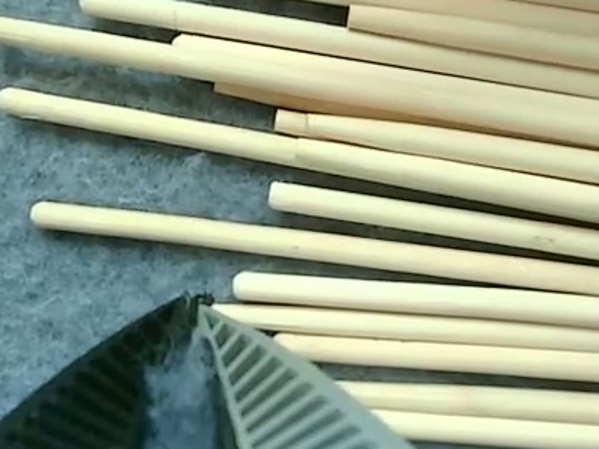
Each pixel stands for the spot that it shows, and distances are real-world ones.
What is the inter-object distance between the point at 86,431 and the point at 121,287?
0.170 ft

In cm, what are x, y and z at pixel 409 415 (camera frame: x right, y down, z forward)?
(2.1, 3.7, 13.8)

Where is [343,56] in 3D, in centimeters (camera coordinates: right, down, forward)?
(0.8, -3.2, 13.1)

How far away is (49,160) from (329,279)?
6.3cm

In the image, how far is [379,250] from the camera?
0.444 ft

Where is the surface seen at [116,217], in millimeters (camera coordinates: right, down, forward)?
(-37, -1, 136)

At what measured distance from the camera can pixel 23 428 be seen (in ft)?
0.295

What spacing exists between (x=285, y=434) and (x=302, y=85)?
0.216 feet

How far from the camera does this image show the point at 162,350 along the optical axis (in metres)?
0.113

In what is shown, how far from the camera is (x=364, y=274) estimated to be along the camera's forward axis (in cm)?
13.9

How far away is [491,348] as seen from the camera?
0.137 m

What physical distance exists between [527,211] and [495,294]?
1.7cm

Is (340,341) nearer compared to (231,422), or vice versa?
(231,422)

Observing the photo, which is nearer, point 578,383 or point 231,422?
point 231,422

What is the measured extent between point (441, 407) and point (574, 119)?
60 millimetres

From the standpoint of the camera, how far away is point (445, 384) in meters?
0.140

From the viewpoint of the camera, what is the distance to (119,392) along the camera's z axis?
0.101 m

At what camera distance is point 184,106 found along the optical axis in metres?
0.137

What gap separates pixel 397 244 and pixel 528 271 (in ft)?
0.081

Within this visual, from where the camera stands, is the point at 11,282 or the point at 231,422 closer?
the point at 231,422

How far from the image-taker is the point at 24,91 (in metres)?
0.137
